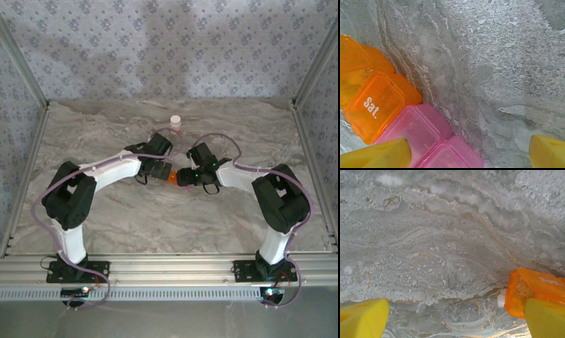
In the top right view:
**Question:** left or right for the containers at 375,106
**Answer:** left

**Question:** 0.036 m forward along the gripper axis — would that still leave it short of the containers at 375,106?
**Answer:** no

